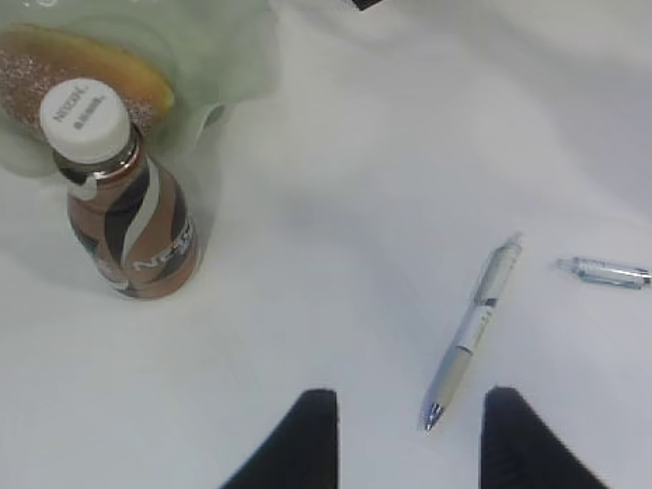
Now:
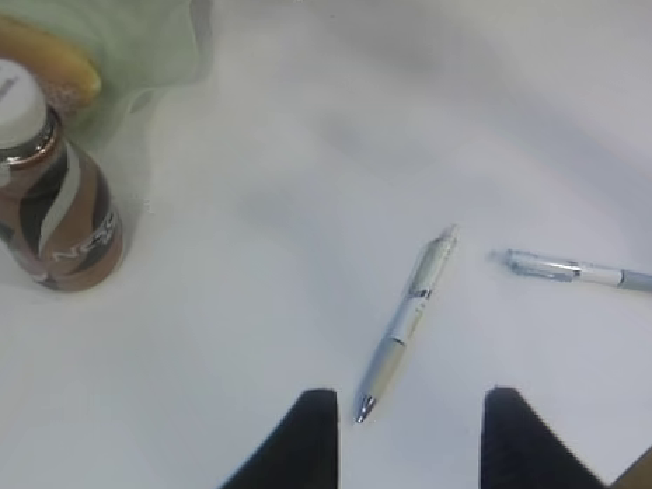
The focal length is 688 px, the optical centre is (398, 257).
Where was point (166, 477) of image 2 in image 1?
hidden
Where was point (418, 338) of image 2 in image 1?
[485, 346]
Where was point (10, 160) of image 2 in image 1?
[96, 175]
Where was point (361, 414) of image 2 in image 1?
[429, 421]
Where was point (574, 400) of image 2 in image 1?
[646, 410]
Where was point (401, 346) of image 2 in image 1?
[468, 354]
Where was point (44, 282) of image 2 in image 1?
[124, 290]
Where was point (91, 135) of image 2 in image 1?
[166, 148]
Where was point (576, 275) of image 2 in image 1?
[646, 283]
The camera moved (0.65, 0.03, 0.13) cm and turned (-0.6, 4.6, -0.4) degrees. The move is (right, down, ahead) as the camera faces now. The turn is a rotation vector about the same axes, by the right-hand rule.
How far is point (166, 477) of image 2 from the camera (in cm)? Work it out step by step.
In image 1: hidden, so can't triangulate
Depth by eye ~ 38.4 cm
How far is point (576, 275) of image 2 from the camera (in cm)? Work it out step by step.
In image 1: (646, 283)
Lens distortion: small
Without the rotation = (646, 283) rotated by (0.6, -4.6, 0.4) degrees = (585, 277)
Shift in x = 585 - 576 = 9 px, too small to triangulate
Depth by eye ~ 48.5 cm
